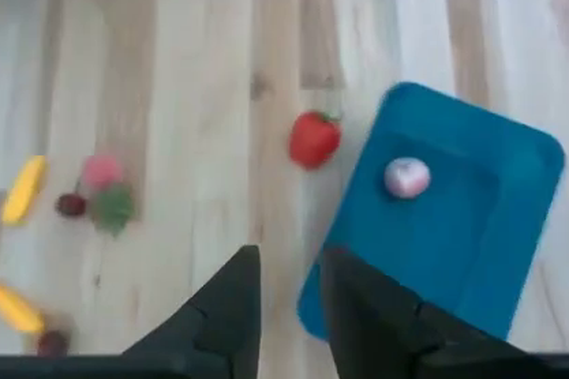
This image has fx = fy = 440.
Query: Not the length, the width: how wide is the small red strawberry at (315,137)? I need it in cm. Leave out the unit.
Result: 3.6
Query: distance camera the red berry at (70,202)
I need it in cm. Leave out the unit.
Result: 35.3
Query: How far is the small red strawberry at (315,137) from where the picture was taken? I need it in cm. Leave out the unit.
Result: 34.0
